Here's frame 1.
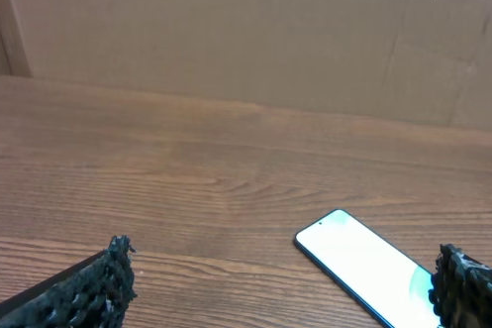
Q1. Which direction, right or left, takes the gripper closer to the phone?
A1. Right

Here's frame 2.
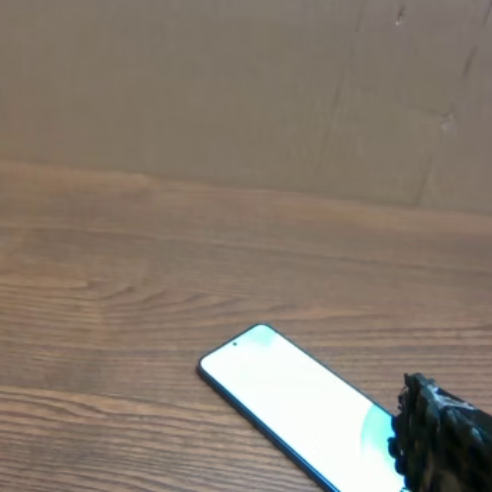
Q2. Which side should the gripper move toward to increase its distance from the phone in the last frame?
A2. Left

